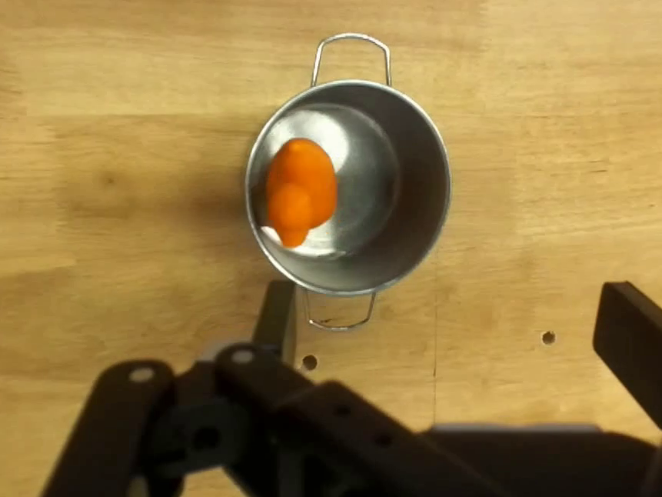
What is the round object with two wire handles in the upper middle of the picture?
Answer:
A metal pot
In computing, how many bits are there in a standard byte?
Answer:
A standard byte has eight bits.
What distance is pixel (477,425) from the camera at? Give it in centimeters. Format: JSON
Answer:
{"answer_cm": 37}
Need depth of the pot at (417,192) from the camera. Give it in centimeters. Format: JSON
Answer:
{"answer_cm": 30}
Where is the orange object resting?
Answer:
Inside the metal pot
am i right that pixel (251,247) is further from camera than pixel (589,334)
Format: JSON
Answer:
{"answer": false}
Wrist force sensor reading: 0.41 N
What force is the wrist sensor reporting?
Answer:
The wrist sensor is reporting 0.41 N.
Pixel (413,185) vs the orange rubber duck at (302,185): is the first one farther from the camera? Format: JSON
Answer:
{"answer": true}
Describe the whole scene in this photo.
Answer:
A shiny metal pot with two wire handles sits on a light wooden surface, with an orange rubber duck inside it. Dark gripper parts reach in from the bottom and right edges of the view.
